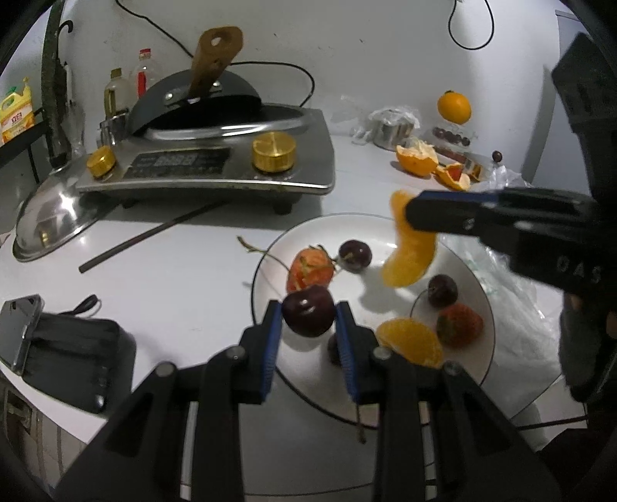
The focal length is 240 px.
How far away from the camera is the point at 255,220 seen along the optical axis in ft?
0.845

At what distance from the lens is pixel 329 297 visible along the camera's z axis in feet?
0.388

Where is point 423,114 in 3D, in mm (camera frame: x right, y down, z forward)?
(358, -412, 571)

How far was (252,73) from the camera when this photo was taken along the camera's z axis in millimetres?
480

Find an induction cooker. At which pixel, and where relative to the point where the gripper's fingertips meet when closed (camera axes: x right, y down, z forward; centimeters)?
(216, 162), offset (-8.7, -11.8, 7.5)

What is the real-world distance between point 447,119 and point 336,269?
56.4cm

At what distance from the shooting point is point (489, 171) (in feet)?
1.220

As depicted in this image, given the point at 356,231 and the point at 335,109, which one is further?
the point at 335,109

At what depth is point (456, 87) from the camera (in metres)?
0.500

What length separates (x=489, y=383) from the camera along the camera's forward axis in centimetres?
12.2

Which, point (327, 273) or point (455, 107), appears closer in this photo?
point (327, 273)

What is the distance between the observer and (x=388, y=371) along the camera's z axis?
0.068 m

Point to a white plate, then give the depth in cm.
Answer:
(308,231), 20.0 cm

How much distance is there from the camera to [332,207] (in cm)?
29.5

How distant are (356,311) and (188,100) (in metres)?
0.363

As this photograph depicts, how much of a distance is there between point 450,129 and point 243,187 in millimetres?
588

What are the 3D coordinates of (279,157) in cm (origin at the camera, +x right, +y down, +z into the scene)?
(-2.3, -7.6, 18.5)

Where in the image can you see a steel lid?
(50,216)

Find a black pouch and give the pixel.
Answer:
(73, 355)

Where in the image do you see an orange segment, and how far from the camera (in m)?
[410,254], 0.136 m

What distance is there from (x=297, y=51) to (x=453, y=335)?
2.184 feet

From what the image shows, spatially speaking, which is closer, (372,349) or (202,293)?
(372,349)

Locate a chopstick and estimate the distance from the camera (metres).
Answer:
(145, 235), 0.217 metres
